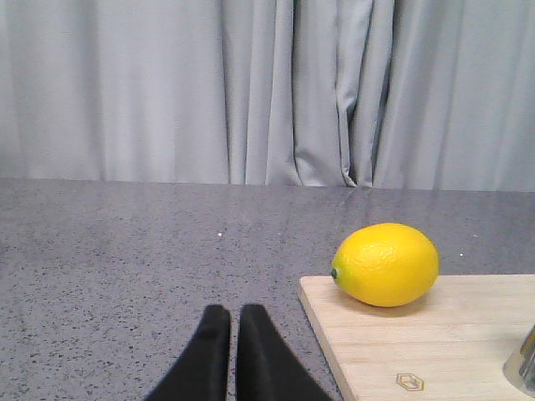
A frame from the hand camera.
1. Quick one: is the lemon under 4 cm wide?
No
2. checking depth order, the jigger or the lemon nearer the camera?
jigger
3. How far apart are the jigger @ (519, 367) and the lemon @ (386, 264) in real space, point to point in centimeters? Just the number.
10
